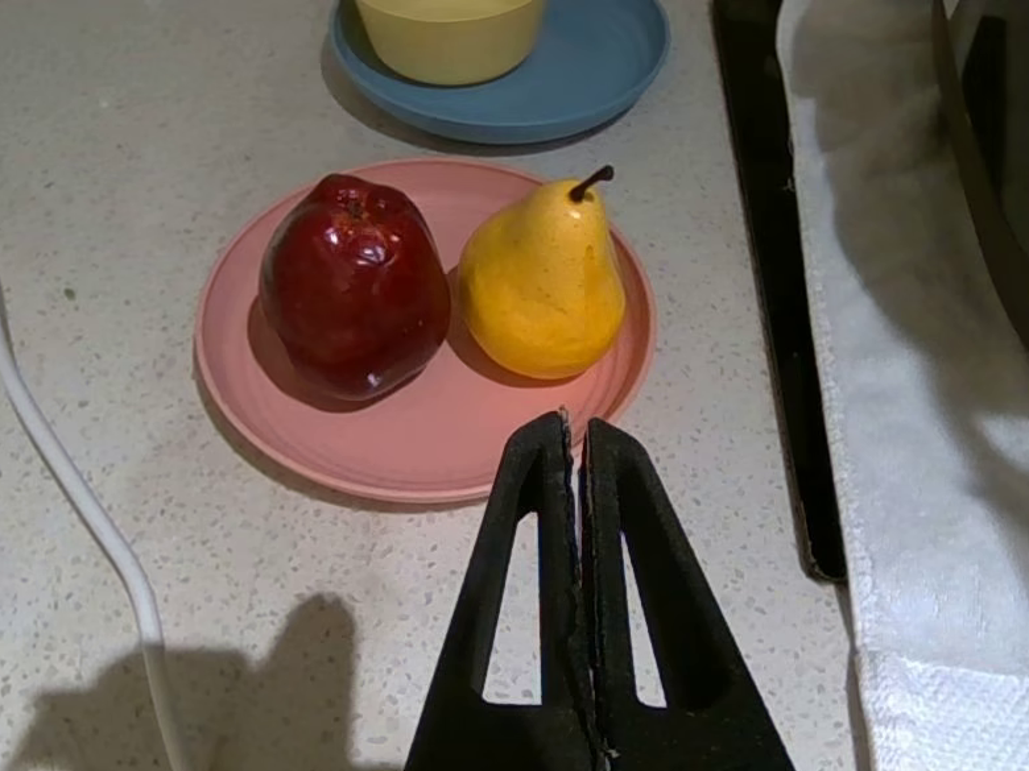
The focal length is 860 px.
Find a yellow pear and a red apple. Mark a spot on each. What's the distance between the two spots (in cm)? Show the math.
Yellow pear: pixel (540, 285), depth ~ 31.9 cm
Red apple: pixel (352, 272), depth ~ 28.9 cm
Difference across the image ~ 6.5 cm
Depth difference = 31.9 - 28.9 = 3.0 cm
Distance = sqrt(difference across the image**2 + depth difference**2) = sqrt(6.5**2 + 3.0**2) = 7.2 cm
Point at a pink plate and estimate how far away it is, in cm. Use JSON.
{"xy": [405, 450], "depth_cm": 33.4}
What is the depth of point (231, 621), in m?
0.30
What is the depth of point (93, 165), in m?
0.42
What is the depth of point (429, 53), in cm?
42.6
